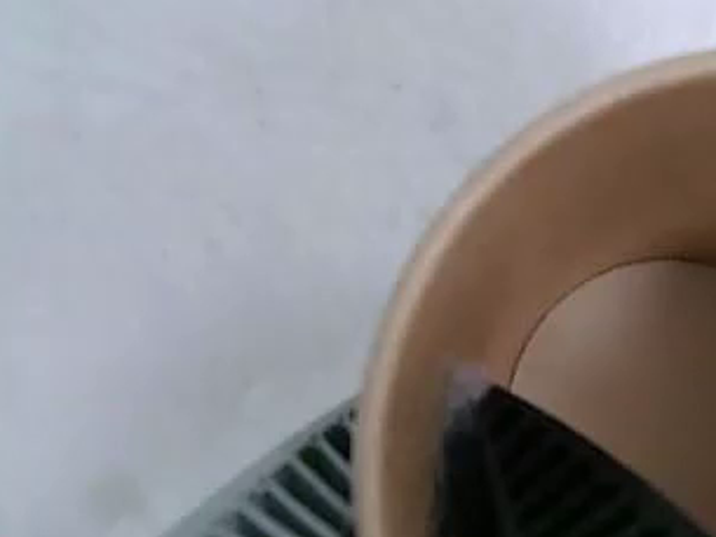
Along the viewing direction, how far away is the surface at (674, 449)?
[A] 9.9cm
[B] 14.7cm
[B] 14.7cm
What is the depth value of the surface at (531, 57)?
[A] 16.5cm
[B] 73.5cm
[C] 154.9cm
[D] 34.8cm
[A] 16.5cm
What's the depth of the surface at (663, 284) in this frame?
[A] 14.6cm
[B] 7.3cm
[A] 14.6cm
Report the point-to-point distance between the surface at (674, 449) and the surface at (332, 456).
[A] 5.8cm
[B] 3.8cm
[A] 5.8cm
Give the depth of the surface at (73, 186) relative to the camera.
[A] 61.0cm
[B] 18.3cm
[C] 33.4cm
[D] 111.3cm
[B] 18.3cm
